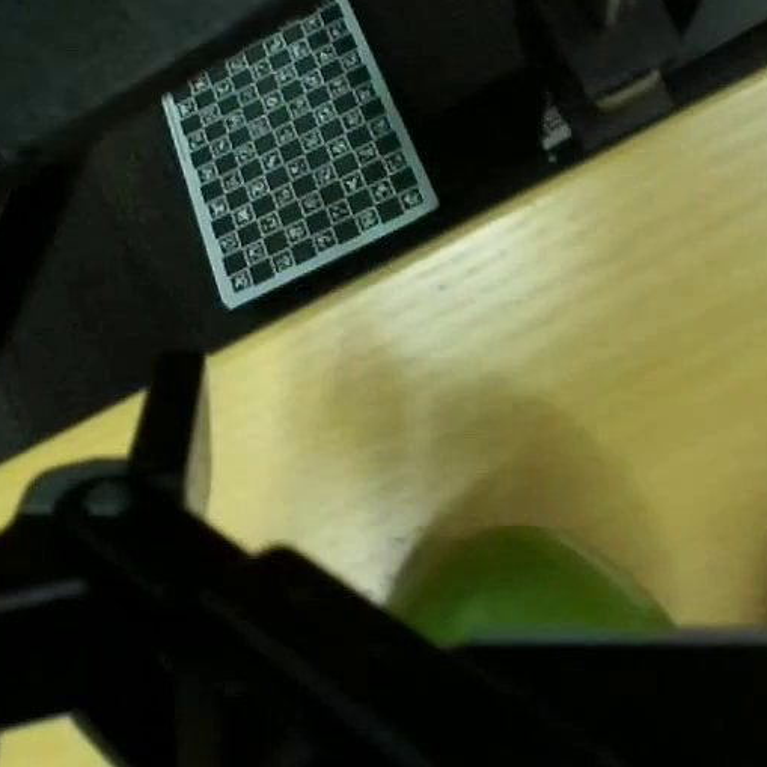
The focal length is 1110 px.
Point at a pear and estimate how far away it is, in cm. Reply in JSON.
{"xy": [538, 591], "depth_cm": 23.1}
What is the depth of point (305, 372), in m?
0.270
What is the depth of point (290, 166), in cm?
102.1
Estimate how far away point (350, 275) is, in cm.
99.9
